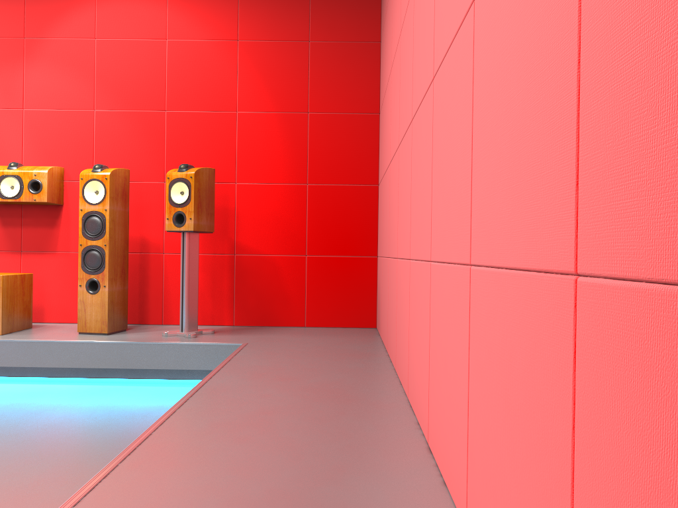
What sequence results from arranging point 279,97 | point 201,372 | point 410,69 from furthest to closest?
1. point 279,97
2. point 201,372
3. point 410,69

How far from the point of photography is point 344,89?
4.10 meters

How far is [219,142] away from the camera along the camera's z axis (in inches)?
162

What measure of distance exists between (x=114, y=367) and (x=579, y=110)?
3210 mm

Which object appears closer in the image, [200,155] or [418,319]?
[418,319]

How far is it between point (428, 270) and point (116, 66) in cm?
335

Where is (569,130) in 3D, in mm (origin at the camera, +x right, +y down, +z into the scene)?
(244, -131, 621)

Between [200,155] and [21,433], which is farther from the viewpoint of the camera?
[200,155]

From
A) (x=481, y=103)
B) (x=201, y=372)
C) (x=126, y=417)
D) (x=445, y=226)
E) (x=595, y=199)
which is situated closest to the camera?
(x=595, y=199)

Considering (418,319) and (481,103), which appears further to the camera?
(418,319)

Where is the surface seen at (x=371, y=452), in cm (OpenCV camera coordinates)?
(9, 52, 154)

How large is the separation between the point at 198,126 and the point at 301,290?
53.3 inches

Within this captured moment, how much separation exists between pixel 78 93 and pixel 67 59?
253mm

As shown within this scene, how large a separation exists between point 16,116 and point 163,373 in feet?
7.06

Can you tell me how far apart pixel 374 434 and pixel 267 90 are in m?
3.00

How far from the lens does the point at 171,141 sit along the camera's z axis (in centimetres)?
411

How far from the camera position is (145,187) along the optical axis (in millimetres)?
4109

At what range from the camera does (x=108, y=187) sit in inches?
140

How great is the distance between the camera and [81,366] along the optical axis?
10.9 ft

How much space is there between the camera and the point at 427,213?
5.51ft

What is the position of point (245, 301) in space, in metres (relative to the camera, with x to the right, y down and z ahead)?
(-0.65, 0.34, 4.11)

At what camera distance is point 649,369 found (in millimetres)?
453

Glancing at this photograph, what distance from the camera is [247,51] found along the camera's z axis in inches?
162
